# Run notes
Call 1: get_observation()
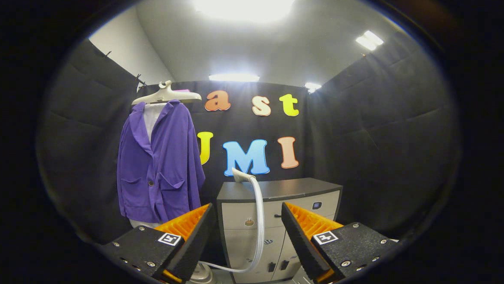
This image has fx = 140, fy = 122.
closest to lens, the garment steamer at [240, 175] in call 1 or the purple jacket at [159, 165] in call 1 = The purple jacket.
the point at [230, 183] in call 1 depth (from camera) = 28.8in.
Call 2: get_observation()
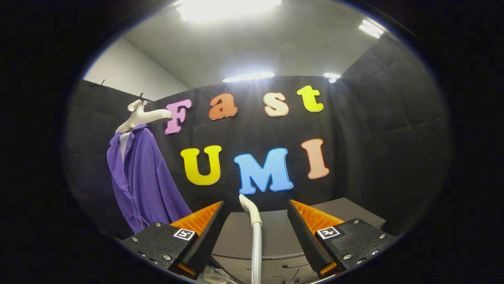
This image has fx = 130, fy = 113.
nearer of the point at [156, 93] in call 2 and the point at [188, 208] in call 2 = The point at [188, 208] in call 2.
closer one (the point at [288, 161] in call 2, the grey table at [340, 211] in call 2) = The grey table at [340, 211] in call 2.
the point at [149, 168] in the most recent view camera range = 10.9in.
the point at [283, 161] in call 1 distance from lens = 44.2in.
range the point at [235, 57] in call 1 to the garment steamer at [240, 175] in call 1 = 109.4in.
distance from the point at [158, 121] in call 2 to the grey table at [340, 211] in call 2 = 28.7in.
